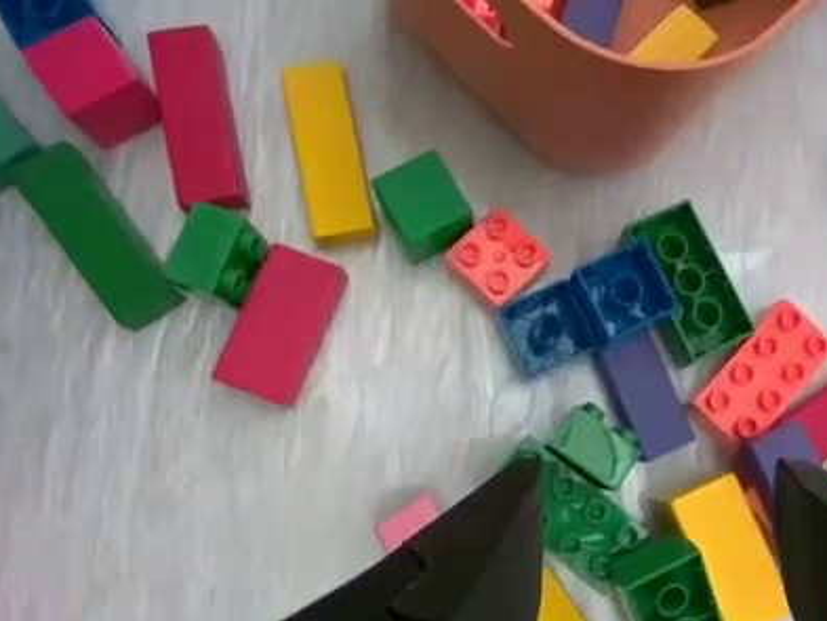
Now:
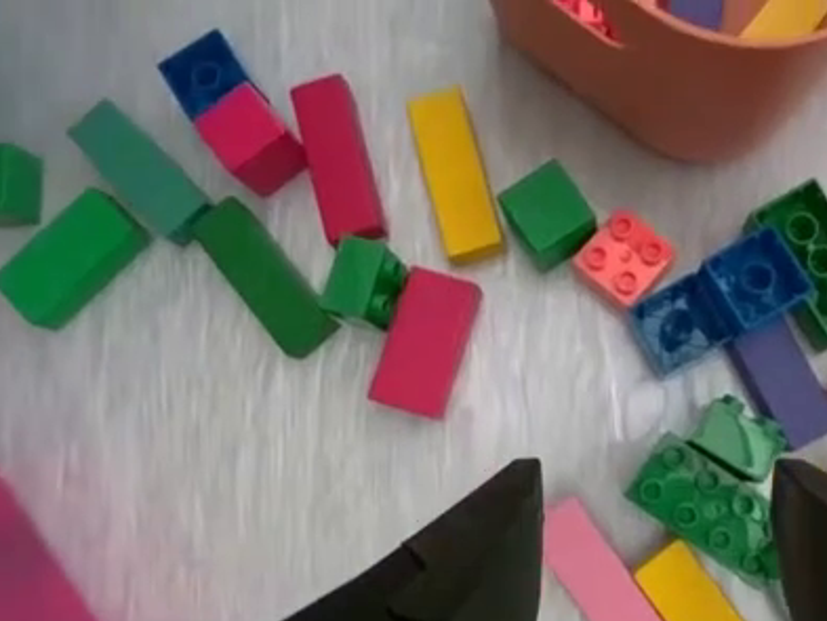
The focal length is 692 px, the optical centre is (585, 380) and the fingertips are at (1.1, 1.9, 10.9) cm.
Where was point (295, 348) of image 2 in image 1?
[130, 318]
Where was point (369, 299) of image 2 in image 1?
[221, 273]
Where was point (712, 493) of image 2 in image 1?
[566, 499]
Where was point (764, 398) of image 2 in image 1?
[625, 408]
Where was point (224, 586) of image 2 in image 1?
[17, 582]
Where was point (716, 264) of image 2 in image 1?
[588, 273]
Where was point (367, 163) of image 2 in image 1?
[231, 126]
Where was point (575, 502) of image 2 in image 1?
[428, 499]
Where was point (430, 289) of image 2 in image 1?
[291, 269]
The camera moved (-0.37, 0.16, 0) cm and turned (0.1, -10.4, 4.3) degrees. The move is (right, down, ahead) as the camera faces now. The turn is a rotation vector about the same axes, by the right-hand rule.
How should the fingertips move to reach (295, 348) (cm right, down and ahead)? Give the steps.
Match in image 1: (130, 318)
Lens distortion: small
Without the rotation = (130, 318) rotated by (-0.1, 10.4, -4.3) degrees = (289, 352)
Disparity in x = 289 - 295 = -6 px, too small to triangulate
Estimated depth ~ 29.1 cm
Right of the camera = (x - centre x) * depth / focal length = (295 - 585) * 29.1 / 692 = -12.2 cm
Down from the camera = (y - centre y) * depth / focal length = (348 - 380) * 29.1 / 692 = -1.3 cm
From the fingertips = (right, down, depth) - fingertips = (-12.2, -1.3, 29.1) - (1.1, 1.9, 10.9) = (-13.3, -3.2, 18.2) cm
Between the fingers? no
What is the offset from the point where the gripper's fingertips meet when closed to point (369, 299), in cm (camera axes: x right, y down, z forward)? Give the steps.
Match in image 1: (221, 273)
Lens distortion: small
Without the rotation = (221, 273) rotated by (-0.1, 10.4, -4.3) degrees = (363, 303)
Disparity in x = 363 - 369 = -6 px, too small to triangulate
Estimated depth ~ 27.4 cm
Right of the camera = (x - centre x) * depth / focal length = (369 - 585) * 27.4 / 692 = -8.6 cm
Down from the camera = (y - centre y) * depth / focal length = (299 - 380) * 27.4 / 692 = -3.2 cm
From the fingertips = (right, down, depth) - fingertips = (-8.6, -3.2, 27.4) - (1.1, 1.9, 10.9) = (-9.7, -5.1, 16.5) cm
Between the fingers? no
